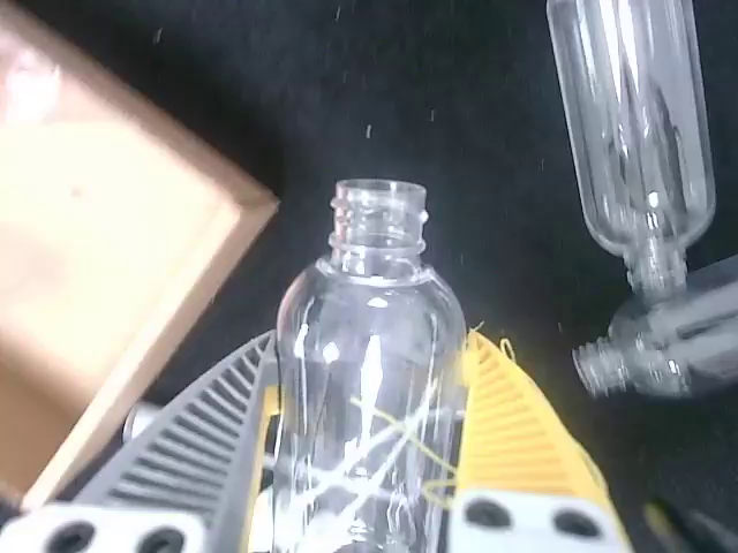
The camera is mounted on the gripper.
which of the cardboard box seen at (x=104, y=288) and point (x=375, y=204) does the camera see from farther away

cardboard box seen at (x=104, y=288)

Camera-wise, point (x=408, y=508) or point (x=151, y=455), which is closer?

point (x=151, y=455)

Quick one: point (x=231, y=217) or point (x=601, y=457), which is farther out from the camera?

point (x=601, y=457)

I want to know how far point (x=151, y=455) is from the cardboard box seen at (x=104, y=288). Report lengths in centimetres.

24.6

